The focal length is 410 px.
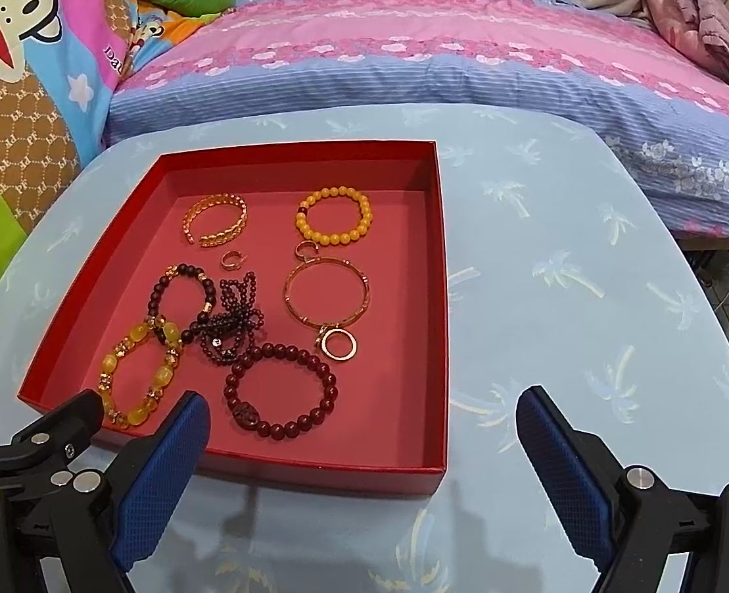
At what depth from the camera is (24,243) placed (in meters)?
0.34

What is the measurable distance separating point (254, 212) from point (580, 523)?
316 millimetres

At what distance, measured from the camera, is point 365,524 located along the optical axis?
0.577 feet

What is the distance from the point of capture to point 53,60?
1.176ft

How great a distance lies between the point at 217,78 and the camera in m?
0.49

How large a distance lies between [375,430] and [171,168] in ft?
0.93

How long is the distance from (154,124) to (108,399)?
474 millimetres

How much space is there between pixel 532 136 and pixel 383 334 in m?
0.30

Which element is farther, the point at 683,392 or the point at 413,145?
the point at 413,145

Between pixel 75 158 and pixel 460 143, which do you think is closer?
pixel 460 143

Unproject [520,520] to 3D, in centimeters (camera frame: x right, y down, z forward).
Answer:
(7.7, 11.1, 16.9)

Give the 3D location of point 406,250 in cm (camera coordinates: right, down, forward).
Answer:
(3.0, -3.3, 28.7)

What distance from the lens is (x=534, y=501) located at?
0.571ft

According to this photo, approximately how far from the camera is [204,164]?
12.74 inches

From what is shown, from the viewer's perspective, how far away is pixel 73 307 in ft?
0.74

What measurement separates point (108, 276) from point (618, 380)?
14.05 inches

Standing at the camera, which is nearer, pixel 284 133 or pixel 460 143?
pixel 460 143

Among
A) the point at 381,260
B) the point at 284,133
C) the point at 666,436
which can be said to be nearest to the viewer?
the point at 666,436

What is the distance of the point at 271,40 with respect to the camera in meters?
0.58

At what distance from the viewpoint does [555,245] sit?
0.933 feet

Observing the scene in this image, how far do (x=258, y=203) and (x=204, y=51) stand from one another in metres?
0.48

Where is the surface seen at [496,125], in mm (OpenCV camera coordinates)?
(147, -189, 408)

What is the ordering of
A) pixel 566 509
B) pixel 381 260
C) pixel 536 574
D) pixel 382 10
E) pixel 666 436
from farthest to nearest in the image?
1. pixel 382 10
2. pixel 381 260
3. pixel 666 436
4. pixel 536 574
5. pixel 566 509
